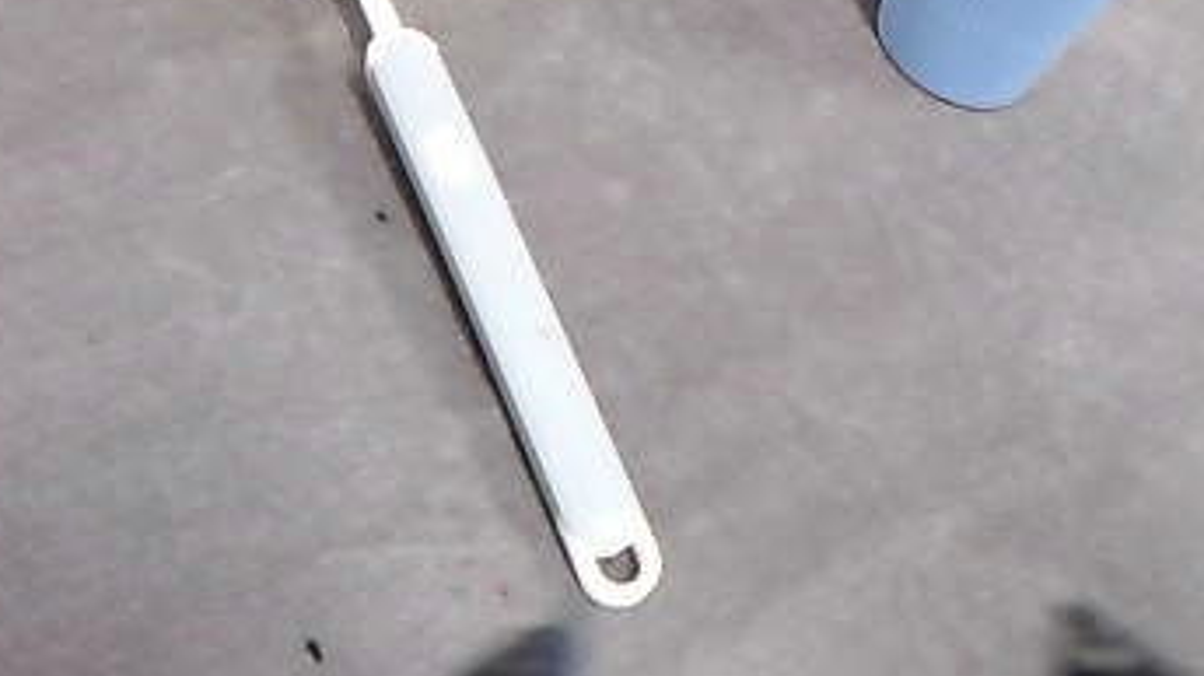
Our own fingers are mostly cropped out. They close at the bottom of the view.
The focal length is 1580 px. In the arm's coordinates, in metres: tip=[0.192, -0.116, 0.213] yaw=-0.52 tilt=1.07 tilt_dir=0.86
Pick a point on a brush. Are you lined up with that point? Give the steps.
Brush: at (481, 250)
Spot straight below the gripper: below the image
Offset right in the image ≈ -0.023 m
Offset up in the image ≈ 0.203 m
Image right, in the arm's axes = (cos(yaw), sin(yaw)) = (cos(-0.52), sin(-0.52)) = (0.868, -0.497)
Image up, in the arm's axes = (-sin(yaw), cos(yaw)) = (0.497, 0.868)
Move = offset right × image right + offset up × image up = -0.023 × (0.868, -0.497) + 0.203 × (0.497, 0.868) = (0.081, 0.188) m
Target = tip + move = (0.192, -0.116) + (0.081, 0.188) = (0.273, 0.072) m
Distance to move = √(0.081² + 0.188²) = 0.205 m
Lined up (within 0.02 m)? 0.205 ≥ 0.02, so no
